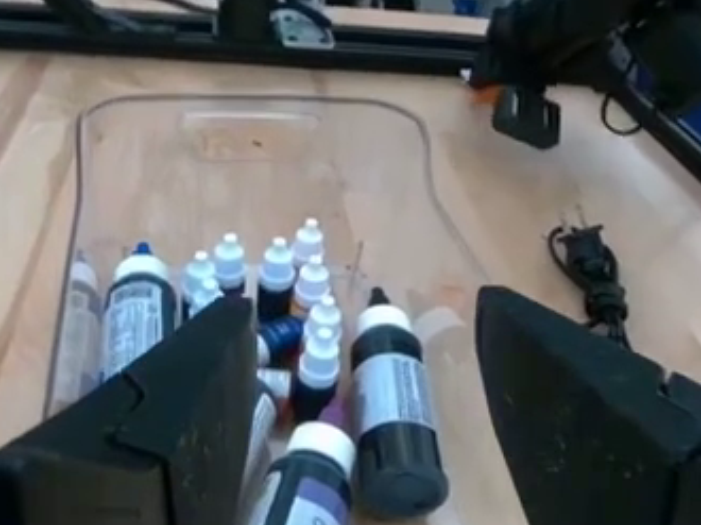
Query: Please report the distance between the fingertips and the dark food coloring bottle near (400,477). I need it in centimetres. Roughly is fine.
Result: about 17 centimetres
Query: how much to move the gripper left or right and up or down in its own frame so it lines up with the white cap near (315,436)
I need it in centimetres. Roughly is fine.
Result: left by 1 centimetre, down by 12 centimetres
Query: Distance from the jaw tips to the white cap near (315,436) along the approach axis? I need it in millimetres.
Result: about 116 millimetres
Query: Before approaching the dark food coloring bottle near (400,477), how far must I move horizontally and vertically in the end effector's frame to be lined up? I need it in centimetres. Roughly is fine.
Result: right by 3 centimetres, down by 13 centimetres
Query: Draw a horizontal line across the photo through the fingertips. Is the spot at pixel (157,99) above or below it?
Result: above
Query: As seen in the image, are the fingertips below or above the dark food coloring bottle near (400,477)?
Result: above
